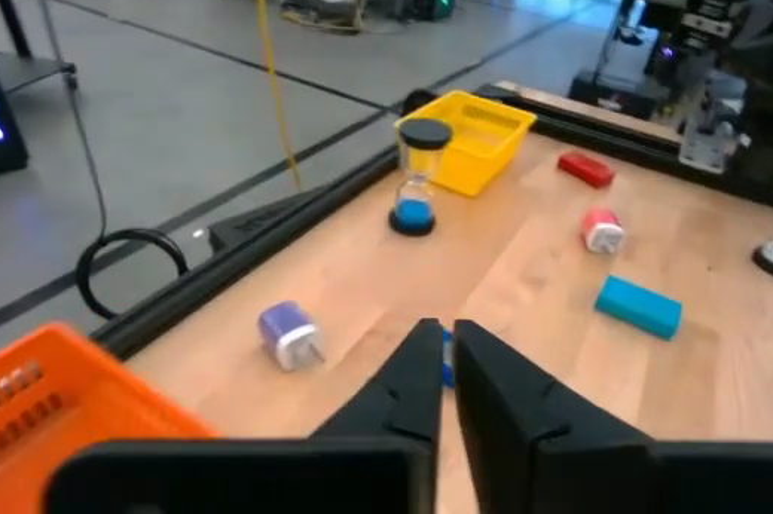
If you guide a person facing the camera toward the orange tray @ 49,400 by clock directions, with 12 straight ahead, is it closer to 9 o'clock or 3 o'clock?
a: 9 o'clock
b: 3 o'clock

b

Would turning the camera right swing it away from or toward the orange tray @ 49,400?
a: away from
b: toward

a

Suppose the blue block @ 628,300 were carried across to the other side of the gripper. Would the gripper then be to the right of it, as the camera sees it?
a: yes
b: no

a

